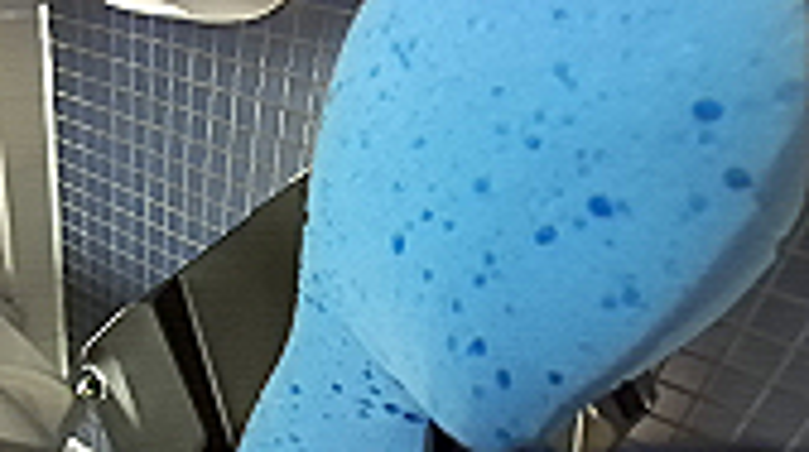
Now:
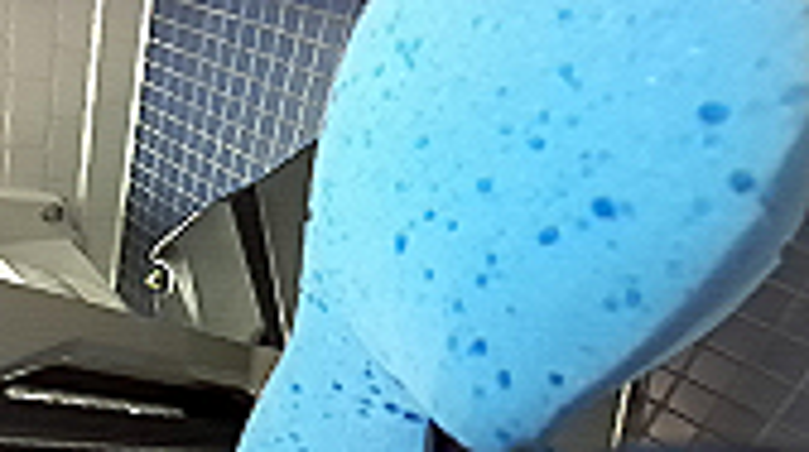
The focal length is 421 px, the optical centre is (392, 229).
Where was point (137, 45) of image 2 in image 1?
[42, 100]
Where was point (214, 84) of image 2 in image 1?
[132, 138]
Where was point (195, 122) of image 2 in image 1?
[120, 180]
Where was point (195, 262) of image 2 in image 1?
[126, 369]
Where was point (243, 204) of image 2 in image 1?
[168, 303]
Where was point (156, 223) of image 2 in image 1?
[97, 286]
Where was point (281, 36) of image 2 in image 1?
[195, 85]
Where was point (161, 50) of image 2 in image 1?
[69, 104]
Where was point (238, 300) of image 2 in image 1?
[177, 411]
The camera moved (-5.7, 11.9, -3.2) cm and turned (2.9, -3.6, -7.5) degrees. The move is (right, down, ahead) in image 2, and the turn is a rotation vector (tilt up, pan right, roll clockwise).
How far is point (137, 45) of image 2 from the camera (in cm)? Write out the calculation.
Same point in image 1: (42, 100)
Lens distortion: small
Corrected for the turn = (42, 100) rotated by (-2.9, 3.6, 7.5) degrees = (106, 88)
Shift in y = 88 − 45 = 43 px
Pixels from centre = 88 − 229 = -141 px
Depth = (focal length × move down − pixels from centre × move ahead) / shift = (421 × 11.9 − (-141) × (-3.2)) / 43 = (5009.9 − 451.2) / 43 = 4558.7 / 43 = 106.0 cm
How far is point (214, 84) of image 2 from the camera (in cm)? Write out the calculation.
Same point in image 1: (132, 138)
Lens distortion: small
Corrected for the turn = (132, 138) rotated by (-2.9, 3.6, 7.5) degrees = (182, 133)
Shift in y = 133 − 84 = 49 px
Pixels from centre = 133 − 229 = -96 px
Depth = (focal length × move down − pixels from centre × move ahead) / shift = (421 × 11.9 − (-96) × (-3.2)) / 49 = (5009.9 − 307.2) / 49 = 4702.7 / 49 = 96.0 cm
